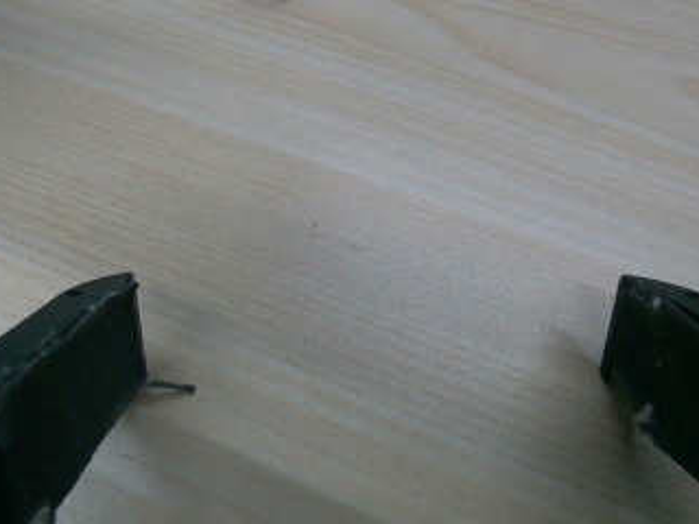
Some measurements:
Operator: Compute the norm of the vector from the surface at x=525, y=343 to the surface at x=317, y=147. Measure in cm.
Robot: About 7.1 cm apart.
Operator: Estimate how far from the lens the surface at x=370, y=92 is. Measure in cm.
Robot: The depth is 13.5 cm.
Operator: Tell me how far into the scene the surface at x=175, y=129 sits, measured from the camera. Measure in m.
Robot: Around 0.127 m.
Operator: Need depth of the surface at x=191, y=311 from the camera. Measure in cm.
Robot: Looks like 10.5 cm.
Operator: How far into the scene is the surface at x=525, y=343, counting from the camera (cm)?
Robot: That's 10.6 cm.
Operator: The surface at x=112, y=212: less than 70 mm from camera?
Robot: No
